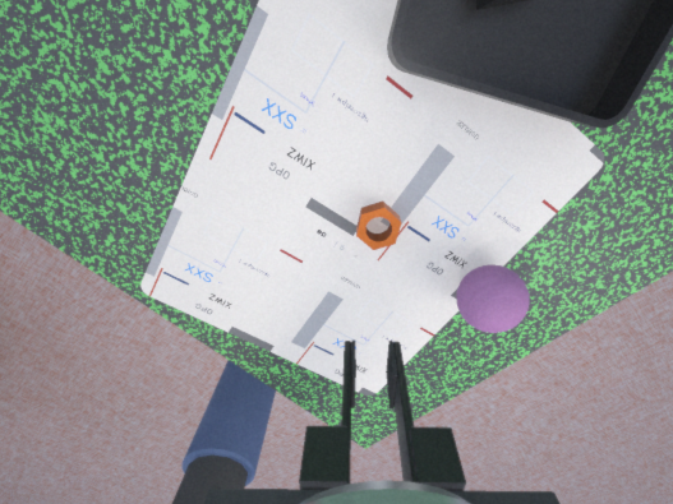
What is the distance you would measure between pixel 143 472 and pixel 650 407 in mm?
2375

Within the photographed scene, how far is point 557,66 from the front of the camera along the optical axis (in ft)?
0.741

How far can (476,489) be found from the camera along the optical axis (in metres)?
1.668

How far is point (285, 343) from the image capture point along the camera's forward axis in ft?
1.132

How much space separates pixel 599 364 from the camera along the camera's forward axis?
126.3cm

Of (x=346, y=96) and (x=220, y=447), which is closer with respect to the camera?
(x=346, y=96)

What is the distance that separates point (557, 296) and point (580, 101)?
170mm

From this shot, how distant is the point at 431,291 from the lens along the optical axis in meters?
0.310

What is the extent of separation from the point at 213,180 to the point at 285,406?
4.492 ft

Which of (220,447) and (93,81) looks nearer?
(93,81)

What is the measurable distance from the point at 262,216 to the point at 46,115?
163mm

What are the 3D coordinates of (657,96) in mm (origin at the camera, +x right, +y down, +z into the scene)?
(226, -109, 234)

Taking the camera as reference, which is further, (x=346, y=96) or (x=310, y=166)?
(x=310, y=166)

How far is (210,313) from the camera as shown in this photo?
0.332 meters

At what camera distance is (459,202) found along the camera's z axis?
272 mm

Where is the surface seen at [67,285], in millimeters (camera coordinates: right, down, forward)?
(-911, 117, 1200)

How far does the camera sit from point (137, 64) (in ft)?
0.802
